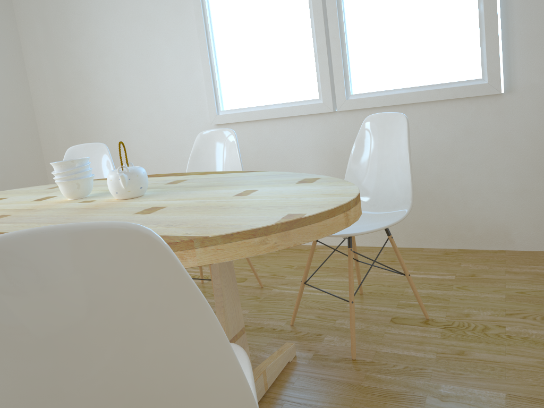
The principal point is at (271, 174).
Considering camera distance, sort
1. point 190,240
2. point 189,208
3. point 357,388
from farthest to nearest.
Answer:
point 357,388 > point 189,208 > point 190,240

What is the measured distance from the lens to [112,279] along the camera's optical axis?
0.58 meters

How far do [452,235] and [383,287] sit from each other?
0.69 m

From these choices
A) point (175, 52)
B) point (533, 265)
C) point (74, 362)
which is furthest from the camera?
point (175, 52)

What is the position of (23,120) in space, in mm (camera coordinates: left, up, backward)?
(2180, 468, -4119)

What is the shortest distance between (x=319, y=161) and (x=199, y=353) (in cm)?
251

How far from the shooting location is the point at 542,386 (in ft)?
4.99

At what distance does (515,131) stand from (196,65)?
2113 mm

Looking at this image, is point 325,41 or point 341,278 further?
point 325,41

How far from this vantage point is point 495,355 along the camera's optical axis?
1717 millimetres

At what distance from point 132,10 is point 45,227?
3347 mm

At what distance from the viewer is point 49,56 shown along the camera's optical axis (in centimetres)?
401

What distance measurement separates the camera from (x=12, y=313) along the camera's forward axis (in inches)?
23.0

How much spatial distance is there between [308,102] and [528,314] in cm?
171

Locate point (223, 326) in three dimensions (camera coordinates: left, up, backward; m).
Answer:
(0.16, -0.49, -1.52)

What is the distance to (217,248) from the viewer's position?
1.09 meters

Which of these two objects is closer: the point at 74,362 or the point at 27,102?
the point at 74,362

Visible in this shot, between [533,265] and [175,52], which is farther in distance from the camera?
[175,52]

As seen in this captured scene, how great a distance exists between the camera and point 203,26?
3.25 metres

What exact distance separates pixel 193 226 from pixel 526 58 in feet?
7.05

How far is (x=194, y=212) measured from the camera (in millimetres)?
1359

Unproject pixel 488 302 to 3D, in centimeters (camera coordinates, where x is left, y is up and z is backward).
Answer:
(-98, -58, -213)

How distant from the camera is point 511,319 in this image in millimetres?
1957
